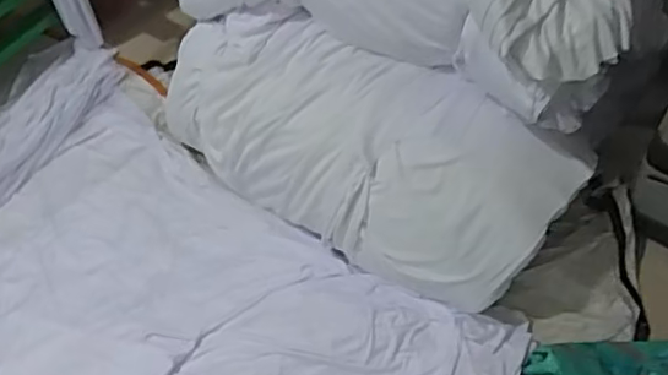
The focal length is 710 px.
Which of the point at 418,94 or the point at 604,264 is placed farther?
the point at 604,264

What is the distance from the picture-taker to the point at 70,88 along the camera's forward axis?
5.645ft

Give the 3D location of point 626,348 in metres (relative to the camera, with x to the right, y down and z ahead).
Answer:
(0.549, 0.302, 1.338)

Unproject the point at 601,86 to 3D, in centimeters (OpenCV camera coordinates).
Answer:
(46.3, -17.5, 123.2)

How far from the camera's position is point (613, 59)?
112.1 centimetres

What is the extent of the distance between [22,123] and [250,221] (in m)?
0.643

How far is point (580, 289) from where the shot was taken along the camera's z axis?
1415 mm

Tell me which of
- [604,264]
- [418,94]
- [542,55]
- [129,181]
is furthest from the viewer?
[129,181]

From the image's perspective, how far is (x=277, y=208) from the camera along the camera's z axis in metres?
1.470

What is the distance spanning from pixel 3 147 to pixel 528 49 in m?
1.220

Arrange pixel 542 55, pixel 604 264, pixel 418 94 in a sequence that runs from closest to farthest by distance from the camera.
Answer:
pixel 542 55 < pixel 418 94 < pixel 604 264

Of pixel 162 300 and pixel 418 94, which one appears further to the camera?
pixel 162 300

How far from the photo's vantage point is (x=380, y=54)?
4.280ft

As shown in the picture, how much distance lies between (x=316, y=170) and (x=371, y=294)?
26.1 centimetres

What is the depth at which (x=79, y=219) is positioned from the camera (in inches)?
60.48

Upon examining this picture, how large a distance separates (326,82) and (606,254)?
24.95 inches

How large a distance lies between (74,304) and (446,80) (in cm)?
85.1

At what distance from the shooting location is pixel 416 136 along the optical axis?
1.233 metres

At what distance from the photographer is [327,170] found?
127.8cm

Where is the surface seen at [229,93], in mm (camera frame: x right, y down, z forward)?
(-200, -180, 1366)

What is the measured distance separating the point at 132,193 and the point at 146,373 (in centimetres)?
41.7

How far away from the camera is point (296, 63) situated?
132.1cm

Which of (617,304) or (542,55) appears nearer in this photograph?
(542,55)
